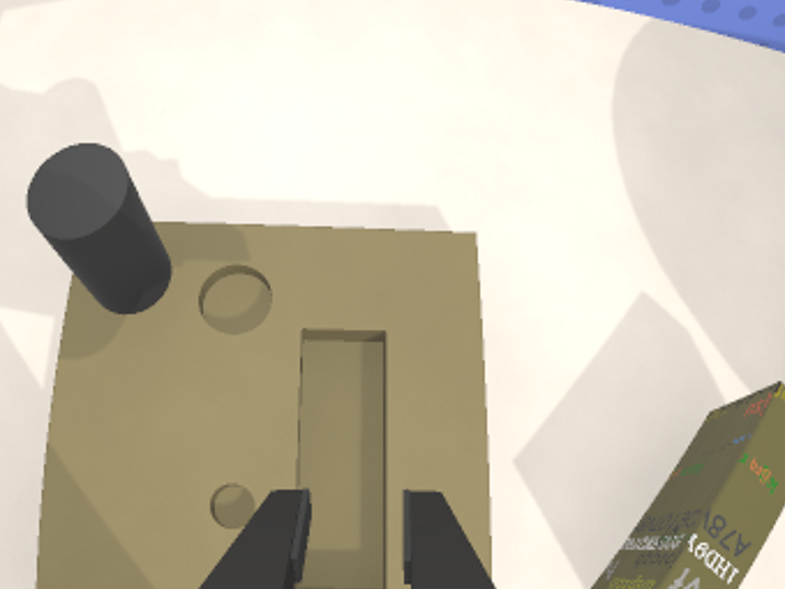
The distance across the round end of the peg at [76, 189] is 0.03 m.
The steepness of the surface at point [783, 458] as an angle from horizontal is 0°.
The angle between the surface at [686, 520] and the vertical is 1°.
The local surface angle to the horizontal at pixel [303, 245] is 0°.
